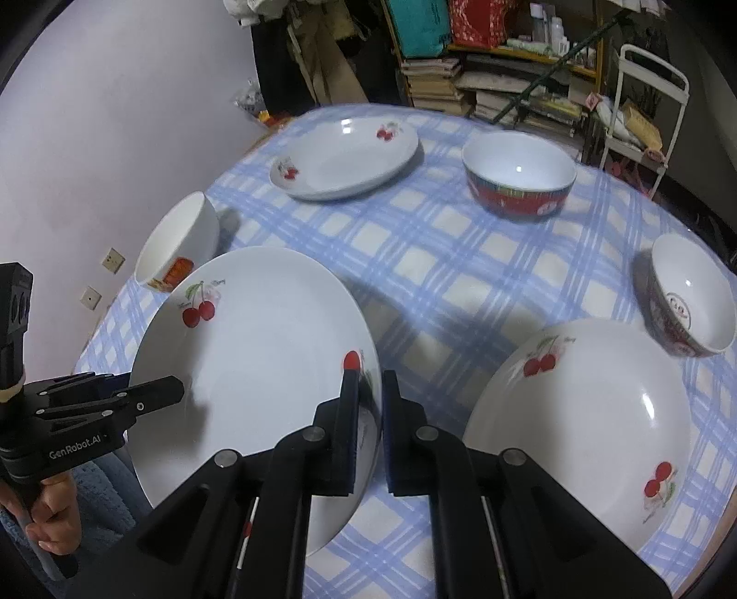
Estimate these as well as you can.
- depth reading for the point at (327, 110): 18.4 inches
- depth reading for the point at (591, 214): 8.1 inches
- range the point at (137, 356) to the point at (216, 165): 46.8 inches
- farther one between the point at (216, 165) and the point at (425, 126): the point at (216, 165)
- depth to the point at (137, 356): 6.1 inches
- the point at (288, 332) z distance from camera: 6.4 inches
